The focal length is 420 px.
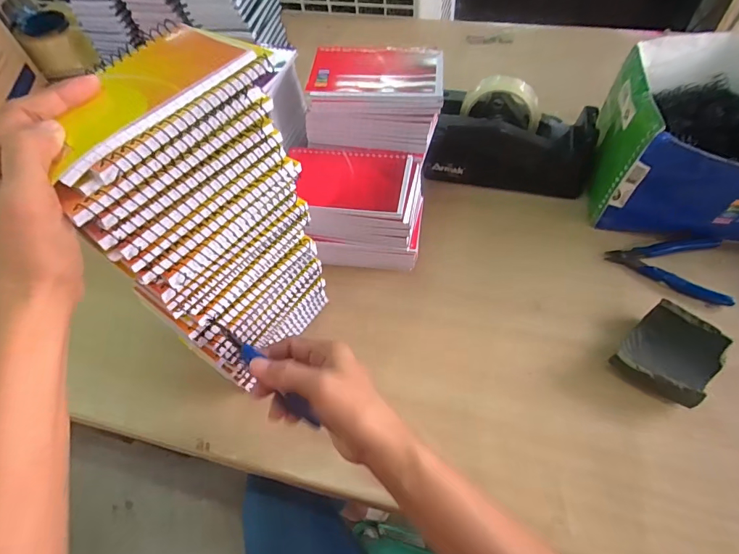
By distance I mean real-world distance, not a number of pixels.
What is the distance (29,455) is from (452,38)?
877 mm

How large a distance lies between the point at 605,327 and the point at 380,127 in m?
0.32

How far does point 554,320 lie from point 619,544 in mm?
207

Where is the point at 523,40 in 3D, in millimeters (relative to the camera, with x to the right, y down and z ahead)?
(287, -442, 794)

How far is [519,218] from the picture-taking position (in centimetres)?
57.5

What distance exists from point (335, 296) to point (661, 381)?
1.112 ft

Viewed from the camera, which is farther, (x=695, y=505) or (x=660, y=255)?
(x=660, y=255)

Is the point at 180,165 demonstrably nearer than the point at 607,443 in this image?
Yes

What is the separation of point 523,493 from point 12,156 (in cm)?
43.6

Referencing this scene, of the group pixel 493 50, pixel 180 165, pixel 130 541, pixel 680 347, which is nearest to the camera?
pixel 180 165

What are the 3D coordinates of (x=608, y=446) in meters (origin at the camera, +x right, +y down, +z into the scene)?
(0.217, 0.154, 0.386)

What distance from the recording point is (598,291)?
0.48 metres

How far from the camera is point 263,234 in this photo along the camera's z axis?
1.130ft

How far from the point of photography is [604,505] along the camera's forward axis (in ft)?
1.20

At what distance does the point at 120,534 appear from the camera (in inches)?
50.07

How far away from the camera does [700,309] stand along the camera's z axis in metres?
0.47

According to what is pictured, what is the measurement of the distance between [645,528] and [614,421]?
8.5 cm

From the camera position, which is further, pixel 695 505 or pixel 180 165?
pixel 695 505

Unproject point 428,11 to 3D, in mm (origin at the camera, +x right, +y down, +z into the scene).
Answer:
(126, -571, 913)

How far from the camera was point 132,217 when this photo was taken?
0.25 meters

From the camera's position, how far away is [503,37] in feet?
2.64

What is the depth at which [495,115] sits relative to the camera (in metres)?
0.54

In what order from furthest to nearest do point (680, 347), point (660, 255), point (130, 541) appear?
point (130, 541) > point (660, 255) > point (680, 347)
